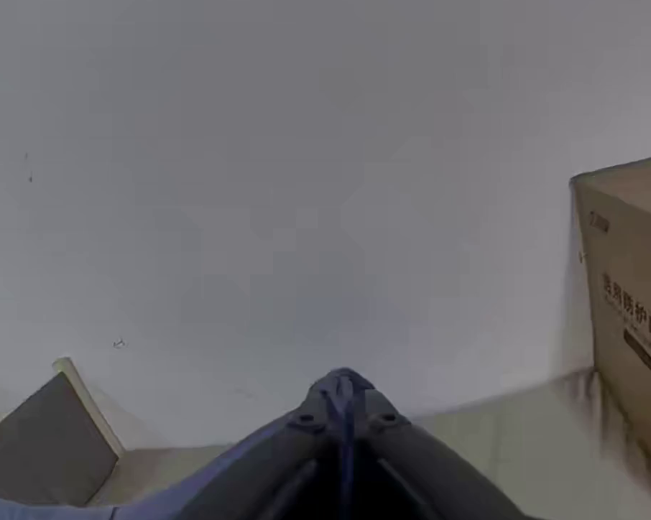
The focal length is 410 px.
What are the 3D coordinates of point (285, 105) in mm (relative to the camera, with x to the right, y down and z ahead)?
(-86, -326, 818)

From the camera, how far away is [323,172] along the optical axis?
85.4 cm

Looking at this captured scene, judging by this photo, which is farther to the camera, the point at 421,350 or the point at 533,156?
the point at 421,350

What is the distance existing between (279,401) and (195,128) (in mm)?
725

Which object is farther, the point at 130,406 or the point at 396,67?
the point at 130,406

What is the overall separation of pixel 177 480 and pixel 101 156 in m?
0.915

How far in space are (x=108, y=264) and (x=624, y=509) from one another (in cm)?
130.4

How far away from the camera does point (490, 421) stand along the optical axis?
2.890 feet

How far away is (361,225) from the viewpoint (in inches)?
34.58

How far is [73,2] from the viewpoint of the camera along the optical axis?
0.803m

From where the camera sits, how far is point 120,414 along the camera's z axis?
47.36 inches

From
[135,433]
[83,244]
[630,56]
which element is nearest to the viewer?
[630,56]

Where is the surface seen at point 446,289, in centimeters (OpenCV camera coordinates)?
(27.2, 6.8, 89.3)

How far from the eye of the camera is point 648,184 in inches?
23.44

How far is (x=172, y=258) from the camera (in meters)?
0.980

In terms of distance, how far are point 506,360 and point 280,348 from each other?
0.564 m

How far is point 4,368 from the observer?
50.39 inches

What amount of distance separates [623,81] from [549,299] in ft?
1.733

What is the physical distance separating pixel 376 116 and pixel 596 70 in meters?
0.497

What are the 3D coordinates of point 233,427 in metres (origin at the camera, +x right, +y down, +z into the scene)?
(-0.270, 0.495, 1.124)

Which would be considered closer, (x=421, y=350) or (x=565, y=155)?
(x=565, y=155)

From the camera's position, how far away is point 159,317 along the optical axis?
1044mm

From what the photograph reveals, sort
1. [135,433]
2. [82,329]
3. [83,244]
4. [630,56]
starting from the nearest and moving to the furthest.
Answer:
[630,56] < [83,244] < [82,329] < [135,433]
